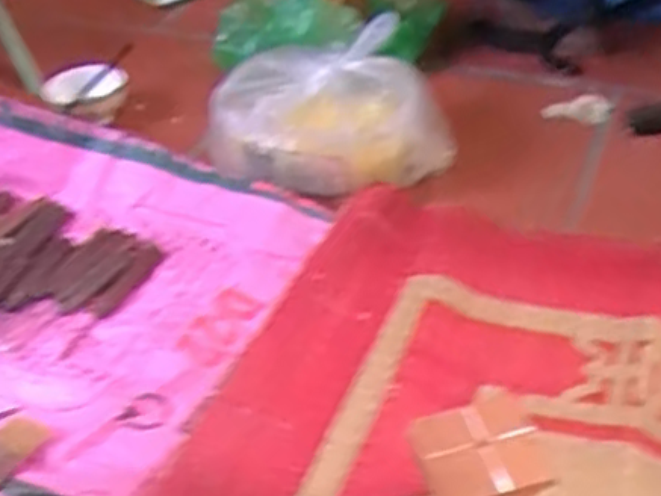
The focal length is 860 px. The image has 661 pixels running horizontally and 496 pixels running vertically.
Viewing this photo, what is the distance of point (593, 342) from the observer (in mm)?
844

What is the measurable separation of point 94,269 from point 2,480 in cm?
27.5

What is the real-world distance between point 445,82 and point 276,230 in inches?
13.71

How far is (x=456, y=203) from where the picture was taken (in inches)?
39.46

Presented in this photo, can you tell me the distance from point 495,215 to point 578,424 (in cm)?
30.5

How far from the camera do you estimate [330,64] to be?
1026 mm

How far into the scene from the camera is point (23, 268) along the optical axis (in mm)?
976

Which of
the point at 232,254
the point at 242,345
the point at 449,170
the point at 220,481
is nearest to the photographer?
the point at 220,481

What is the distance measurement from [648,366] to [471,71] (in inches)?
20.98

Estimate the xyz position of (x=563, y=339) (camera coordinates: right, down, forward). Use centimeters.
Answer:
(23.2, 9.1, 84.7)

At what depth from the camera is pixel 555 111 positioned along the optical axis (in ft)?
3.681

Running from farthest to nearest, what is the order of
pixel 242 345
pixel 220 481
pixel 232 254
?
1. pixel 232 254
2. pixel 242 345
3. pixel 220 481

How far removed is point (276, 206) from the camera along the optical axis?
0.974 m

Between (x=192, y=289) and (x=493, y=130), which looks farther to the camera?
(x=493, y=130)

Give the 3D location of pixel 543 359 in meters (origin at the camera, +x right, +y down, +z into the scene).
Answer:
(0.208, 0.108, 0.832)

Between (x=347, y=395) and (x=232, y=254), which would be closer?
(x=347, y=395)

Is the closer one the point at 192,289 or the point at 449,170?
the point at 192,289

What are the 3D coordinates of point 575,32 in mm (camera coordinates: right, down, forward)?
(348, -306, 1200)

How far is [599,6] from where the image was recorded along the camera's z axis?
1.087 m

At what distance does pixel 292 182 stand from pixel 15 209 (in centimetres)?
34.3

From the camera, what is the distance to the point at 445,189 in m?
1.023

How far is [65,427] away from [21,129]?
40.8 cm

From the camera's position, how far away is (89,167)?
3.493ft
